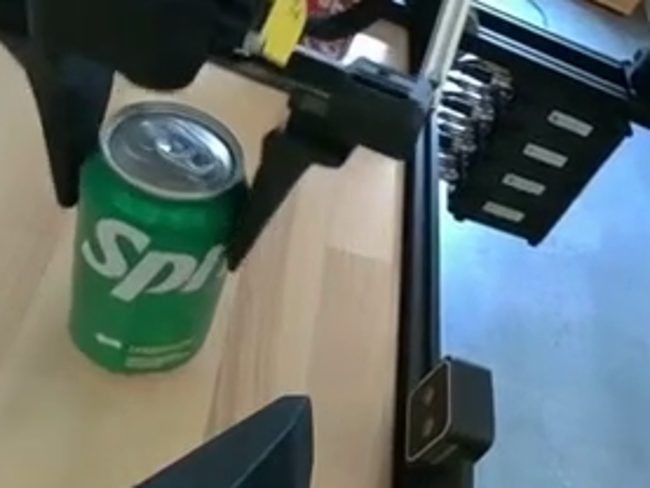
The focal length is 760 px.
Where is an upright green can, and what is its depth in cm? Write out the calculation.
Position in the image: (153, 235)
Edge pixels: (75, 229), (224, 247)
Apparent size = sqrt((224 - 75)**2 + (247 - 229)**2) = 150 px
True size ~ 5.8 cm
Depth = focal length * true size / apparent size = 760 * 5.8 / 150 = 29.4 cm
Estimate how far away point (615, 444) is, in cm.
165.7
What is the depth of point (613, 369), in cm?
181.2
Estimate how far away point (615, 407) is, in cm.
173.3
